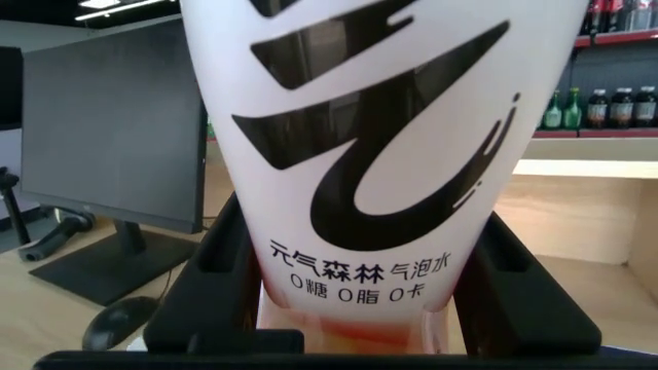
the spot at pixel (461, 220) camera distance:
66 millimeters
the spot at pixel (472, 281) distance from the spot at pixel (132, 56):
565 millimeters
the spot at pixel (614, 17)/the spot at pixel (472, 281) closer to camera:
The spot at pixel (472, 281)
farther one between the spot at pixel (525, 198) and the spot at pixel (602, 39):
The spot at pixel (602, 39)
farther-by the spot at pixel (582, 67) vs the spot at pixel (132, 56):
1241 millimeters
point-to-point distance the spot at pixel (461, 220)–the spot at pixel (582, 67):
2192 millimeters
